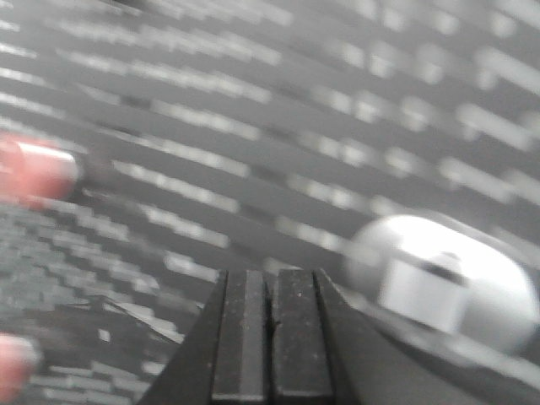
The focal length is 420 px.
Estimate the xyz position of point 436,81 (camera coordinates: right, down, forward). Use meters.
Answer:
(0.057, -0.036, 0.142)

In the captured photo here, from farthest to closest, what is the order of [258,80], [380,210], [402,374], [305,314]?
[258,80]
[380,210]
[305,314]
[402,374]

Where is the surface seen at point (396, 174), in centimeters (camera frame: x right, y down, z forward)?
(4.5, -0.5, 14.9)

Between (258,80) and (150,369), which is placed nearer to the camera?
(258,80)

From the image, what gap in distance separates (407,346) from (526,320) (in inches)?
1.59

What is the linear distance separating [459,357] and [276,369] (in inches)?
3.77

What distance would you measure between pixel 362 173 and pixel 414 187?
0.062 ft

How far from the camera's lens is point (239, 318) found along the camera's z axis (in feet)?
0.292

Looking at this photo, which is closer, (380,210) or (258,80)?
(380,210)

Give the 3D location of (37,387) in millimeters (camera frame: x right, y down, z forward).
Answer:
(-135, 117, 248)

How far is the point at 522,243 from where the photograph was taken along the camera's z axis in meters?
0.131

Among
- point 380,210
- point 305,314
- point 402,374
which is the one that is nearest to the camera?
point 402,374

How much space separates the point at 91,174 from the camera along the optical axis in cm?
22.5

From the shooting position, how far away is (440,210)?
0.142 metres

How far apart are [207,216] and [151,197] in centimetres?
3.4

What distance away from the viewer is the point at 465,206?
13.9 centimetres

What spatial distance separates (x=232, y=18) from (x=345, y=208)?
9.6 cm

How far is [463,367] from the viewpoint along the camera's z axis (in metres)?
0.144

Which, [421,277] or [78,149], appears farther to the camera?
[78,149]

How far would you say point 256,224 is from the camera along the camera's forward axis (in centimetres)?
17.6

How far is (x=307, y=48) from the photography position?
16.5cm

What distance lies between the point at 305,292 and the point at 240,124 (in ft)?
0.317

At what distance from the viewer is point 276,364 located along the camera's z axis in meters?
0.079
